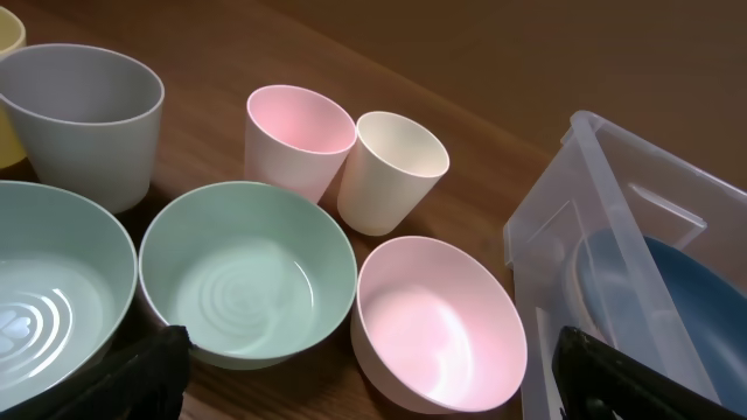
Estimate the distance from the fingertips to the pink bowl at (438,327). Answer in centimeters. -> 19.9 cm
